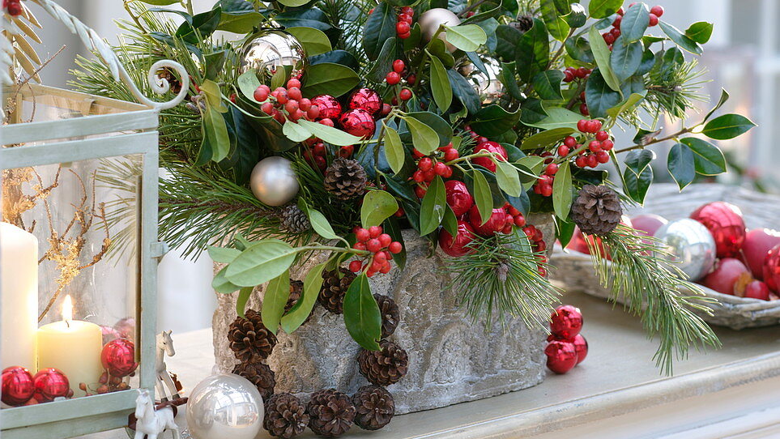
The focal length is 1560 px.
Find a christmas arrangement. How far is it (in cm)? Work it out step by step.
Position in the image: (407, 102)
Edge pixels: (124, 22), (718, 172)
Size in the image = √((718 − 124)² + (172 − 22)²) = 613 px
Physical size ≈ 53.1 cm
Distance from the camera = focal length × physical size ÷ size in the image = 1560 × 53.1 ÷ 613 = 135.1 cm
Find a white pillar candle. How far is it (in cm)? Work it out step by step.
Position in the image: (19, 297)
Edge pixels: (14, 226), (19, 365)
Size in the image = √((19 − 14)² + (365 − 226)²) = 139 px
Physical size ≈ 11.0 cm
Distance from the camera = focal length × physical size ÷ size in the image = 1560 × 11.0 ÷ 139 = 123.5 cm
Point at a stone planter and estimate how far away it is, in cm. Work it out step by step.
Position in the image: (419, 331)
Edge pixels: (216, 345), (545, 339)
Size in the image = √((545 − 216)² + (345 − 339)²) = 329 px
Physical size ≈ 29.0 cm
Distance from the camera = focal length × physical size ÷ size in the image = 1560 × 29.0 ÷ 329 = 137.5 cm
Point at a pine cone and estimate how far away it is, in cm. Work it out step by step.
Position in the image: (251, 338)
Edge pixels: (241, 316), (260, 360)
Size in the image = √((260 − 241)² + (360 − 316)²) = 48 px
Physical size ≈ 4.1 cm
Distance from the camera = focal length × physical size ÷ size in the image = 1560 × 4.1 ÷ 48 = 133.2 cm
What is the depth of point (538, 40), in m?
1.42
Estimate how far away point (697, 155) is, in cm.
141.0
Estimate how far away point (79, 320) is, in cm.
126.6
